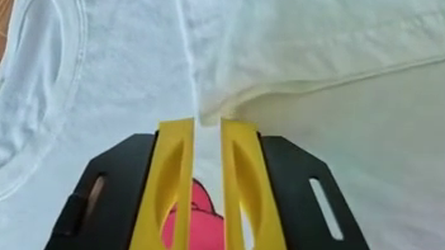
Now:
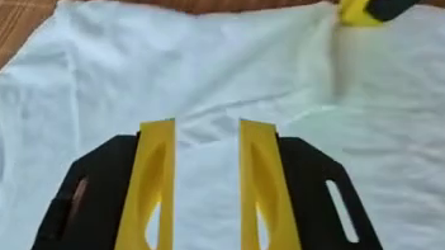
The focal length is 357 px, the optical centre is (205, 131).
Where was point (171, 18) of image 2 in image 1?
out of view
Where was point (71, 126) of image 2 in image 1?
[161, 6]
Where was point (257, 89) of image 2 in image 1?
out of view
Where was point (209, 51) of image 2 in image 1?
out of view
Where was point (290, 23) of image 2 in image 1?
out of view
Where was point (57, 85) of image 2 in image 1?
out of view
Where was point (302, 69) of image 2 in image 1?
out of view
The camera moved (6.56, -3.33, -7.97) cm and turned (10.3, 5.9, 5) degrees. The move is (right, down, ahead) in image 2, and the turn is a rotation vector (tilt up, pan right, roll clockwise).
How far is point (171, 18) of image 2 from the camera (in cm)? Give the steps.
Same point in image 1: out of view, so can't triangulate
Depth by eye: about 32.2 cm
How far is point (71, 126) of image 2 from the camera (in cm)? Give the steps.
Same point in image 1: (161, 6)
Lens distortion: too large to triangulate
Depth by eye: about 34.3 cm
